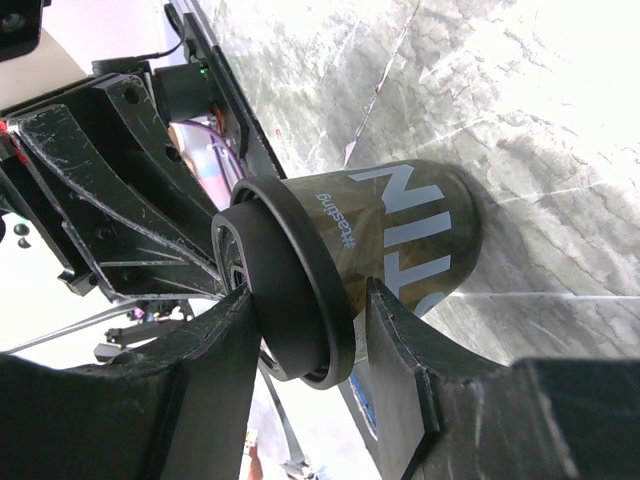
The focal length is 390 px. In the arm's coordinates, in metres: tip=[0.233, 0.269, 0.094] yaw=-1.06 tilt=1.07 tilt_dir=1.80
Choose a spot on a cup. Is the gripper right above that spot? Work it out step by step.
Cup: pixel (400, 230)
Going straight down, the gripper lands at: (472, 225)
Gap right in the picture ≈ 0.009 m (measured parallel to the ground, though from here the point appears left of the landing spot)
Gap up in the picture ≈ 0.019 m
Picture right, in the arm's axes = (cos(yaw), sin(yaw)) = (cos(-1.06), sin(-1.06)) = (0.489, -0.872)
Picture up, in the arm's axes = (-sin(yaw), cos(yaw)) = (0.872, 0.489)
Move = gap right × picture right + gap up × picture up = 0.009 × (0.489, -0.872) + 0.019 × (0.872, 0.489) = (0.021, 0.001) m
New position = tip + move = (0.233, 0.269) + (0.021, 0.001) = (0.254, 0.270) m
Length of the move = √(0.021² + 0.001²) = 0.021 m
Lined up (within 0.02 m)? 0.021 ≥ 0.02, so no
